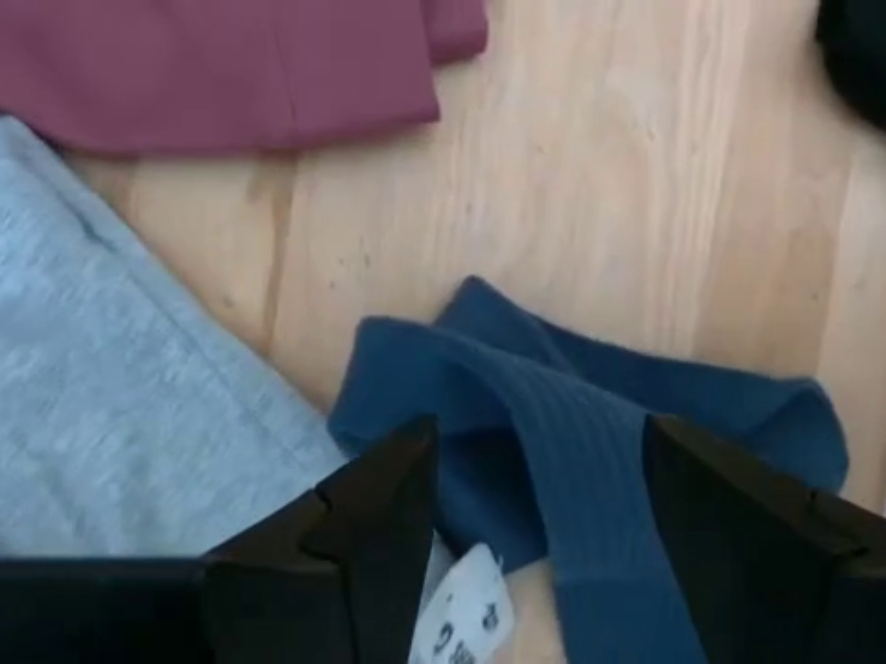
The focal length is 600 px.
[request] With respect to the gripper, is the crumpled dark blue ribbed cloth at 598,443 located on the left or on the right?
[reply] right
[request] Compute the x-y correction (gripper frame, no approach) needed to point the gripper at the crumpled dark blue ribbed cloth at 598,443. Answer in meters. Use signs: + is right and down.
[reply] (0.020, 0.025)
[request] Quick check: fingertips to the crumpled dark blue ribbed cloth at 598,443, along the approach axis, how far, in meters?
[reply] 0.041
